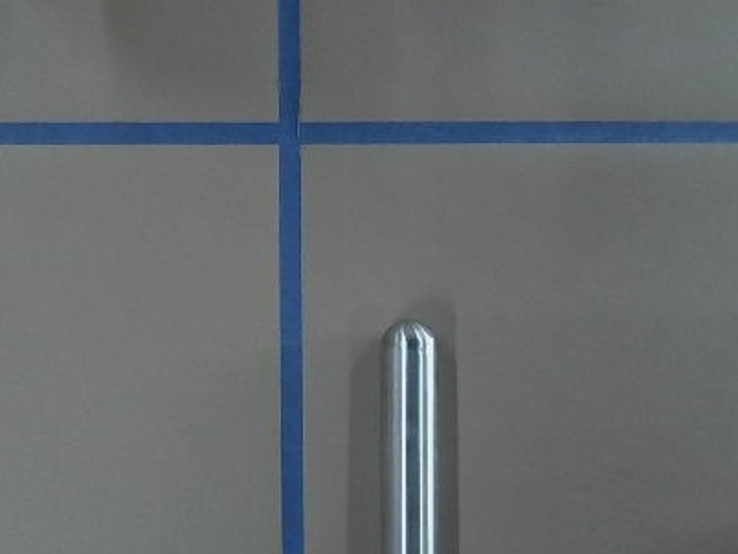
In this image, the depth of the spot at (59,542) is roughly 36.0cm.
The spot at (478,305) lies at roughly 38.8cm from the camera.
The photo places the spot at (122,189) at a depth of 37.0cm.
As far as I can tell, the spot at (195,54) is 37.6cm from the camera.
